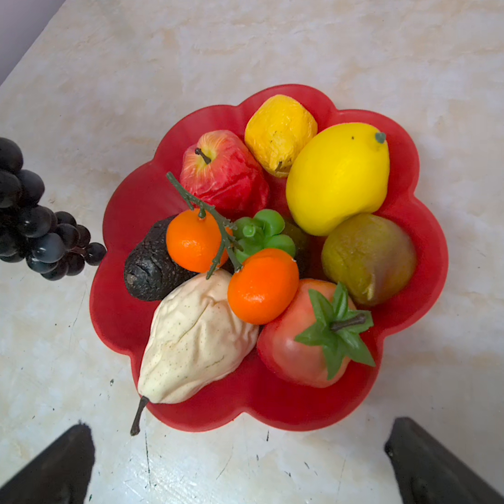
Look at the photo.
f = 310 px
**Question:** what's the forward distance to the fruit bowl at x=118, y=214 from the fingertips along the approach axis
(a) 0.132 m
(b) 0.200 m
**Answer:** b

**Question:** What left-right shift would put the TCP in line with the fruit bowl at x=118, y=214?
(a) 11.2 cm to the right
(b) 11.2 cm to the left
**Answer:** b

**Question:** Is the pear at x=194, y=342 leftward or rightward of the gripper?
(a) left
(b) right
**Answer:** a

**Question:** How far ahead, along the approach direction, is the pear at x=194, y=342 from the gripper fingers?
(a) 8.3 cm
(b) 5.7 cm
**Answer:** a

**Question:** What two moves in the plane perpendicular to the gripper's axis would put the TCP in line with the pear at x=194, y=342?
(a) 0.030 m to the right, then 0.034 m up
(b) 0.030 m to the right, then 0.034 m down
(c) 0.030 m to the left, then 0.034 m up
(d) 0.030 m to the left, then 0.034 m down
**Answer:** d

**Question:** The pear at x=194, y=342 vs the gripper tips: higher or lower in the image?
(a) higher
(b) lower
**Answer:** a

